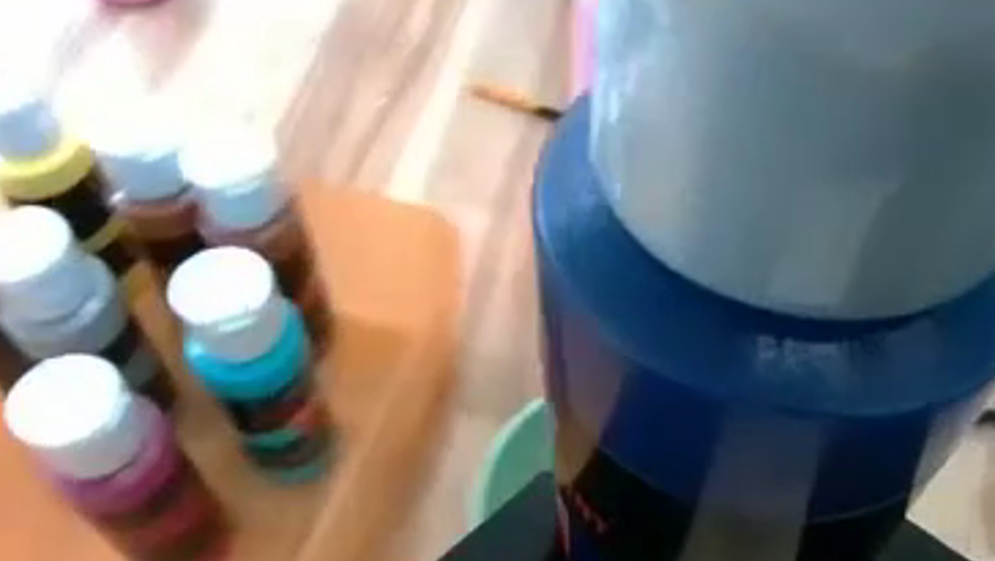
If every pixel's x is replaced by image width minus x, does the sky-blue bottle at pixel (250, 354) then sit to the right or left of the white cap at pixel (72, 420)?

Left.

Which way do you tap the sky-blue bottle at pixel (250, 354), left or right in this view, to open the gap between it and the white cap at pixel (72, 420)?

Right.

